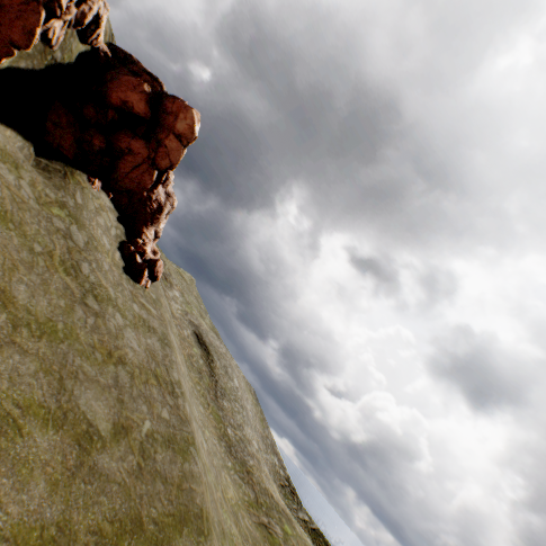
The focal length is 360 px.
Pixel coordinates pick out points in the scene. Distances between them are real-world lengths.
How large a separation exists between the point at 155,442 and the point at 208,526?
14.5ft

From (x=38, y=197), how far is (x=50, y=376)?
26.4 feet

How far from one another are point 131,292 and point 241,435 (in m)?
23.9

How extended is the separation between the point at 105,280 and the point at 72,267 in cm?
219

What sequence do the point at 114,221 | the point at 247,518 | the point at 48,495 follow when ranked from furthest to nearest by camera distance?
1. the point at 247,518
2. the point at 114,221
3. the point at 48,495

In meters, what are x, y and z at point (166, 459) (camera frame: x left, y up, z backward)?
(4.56, -7.92, -15.90)

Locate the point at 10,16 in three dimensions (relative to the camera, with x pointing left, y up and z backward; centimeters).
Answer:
(1078, 1057, -1467)

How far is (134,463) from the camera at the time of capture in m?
14.1

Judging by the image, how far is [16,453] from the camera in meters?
9.93

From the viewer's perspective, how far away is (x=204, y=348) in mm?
45032

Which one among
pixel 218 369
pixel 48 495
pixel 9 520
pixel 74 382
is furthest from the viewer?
pixel 218 369

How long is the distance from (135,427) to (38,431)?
188 inches

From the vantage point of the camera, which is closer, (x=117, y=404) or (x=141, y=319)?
(x=117, y=404)

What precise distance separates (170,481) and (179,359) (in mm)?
9331

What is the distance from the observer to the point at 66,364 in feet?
43.4

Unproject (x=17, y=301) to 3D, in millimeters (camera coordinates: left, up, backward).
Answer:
(8424, -893, -12210)

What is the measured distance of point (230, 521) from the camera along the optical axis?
22289 millimetres

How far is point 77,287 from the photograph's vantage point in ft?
51.5

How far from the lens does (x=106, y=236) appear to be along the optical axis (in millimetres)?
20646

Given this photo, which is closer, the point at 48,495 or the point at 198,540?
the point at 48,495

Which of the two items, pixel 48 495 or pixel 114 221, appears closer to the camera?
pixel 48 495

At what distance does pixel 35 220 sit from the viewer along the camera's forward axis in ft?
48.8

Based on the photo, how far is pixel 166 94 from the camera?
2487 centimetres
